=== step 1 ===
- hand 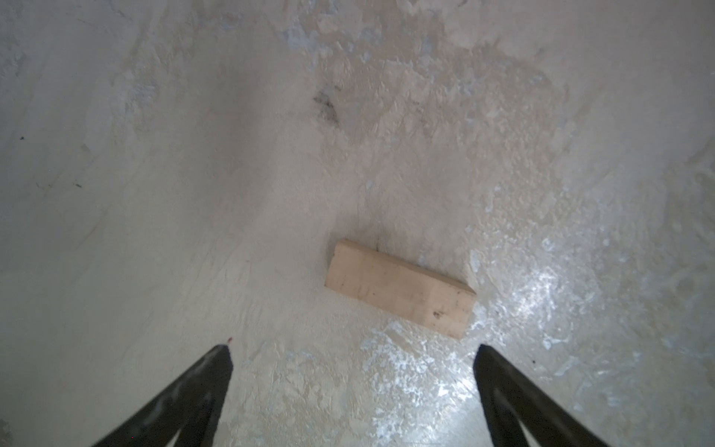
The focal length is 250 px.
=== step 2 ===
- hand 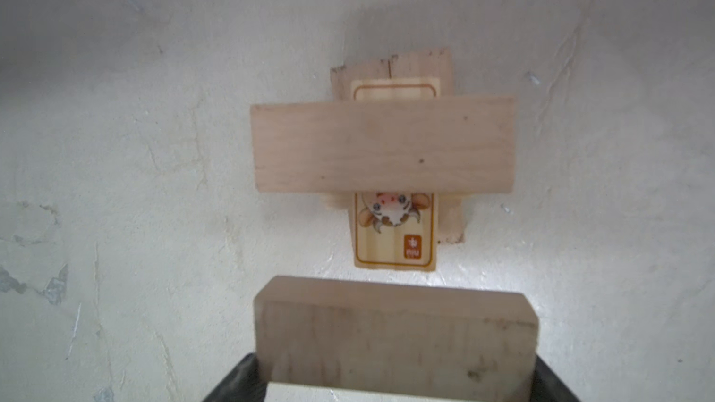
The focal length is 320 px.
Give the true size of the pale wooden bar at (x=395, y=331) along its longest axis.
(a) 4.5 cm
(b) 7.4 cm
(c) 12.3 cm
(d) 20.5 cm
(b)
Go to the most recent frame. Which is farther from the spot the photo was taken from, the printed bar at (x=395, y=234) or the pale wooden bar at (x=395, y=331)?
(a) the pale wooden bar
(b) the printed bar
(b)
